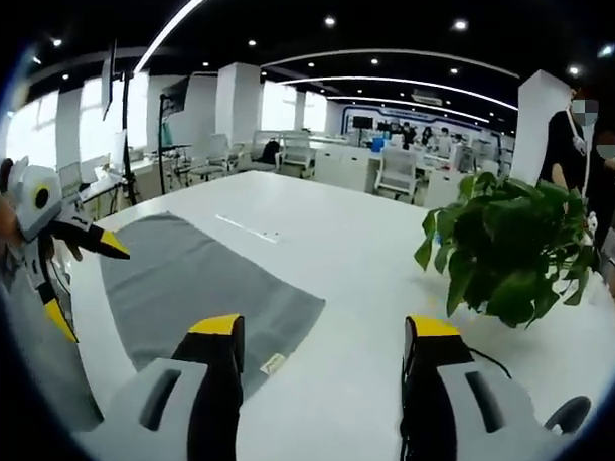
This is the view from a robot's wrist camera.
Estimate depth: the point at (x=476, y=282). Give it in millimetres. about 222 millimetres
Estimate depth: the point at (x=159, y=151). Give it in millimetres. about 1654 millimetres
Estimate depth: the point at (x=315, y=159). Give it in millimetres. about 2927 millimetres
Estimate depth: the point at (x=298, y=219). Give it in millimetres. about 700 millimetres
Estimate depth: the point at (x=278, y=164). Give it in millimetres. about 2777 millimetres
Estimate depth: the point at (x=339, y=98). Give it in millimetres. about 5844 millimetres
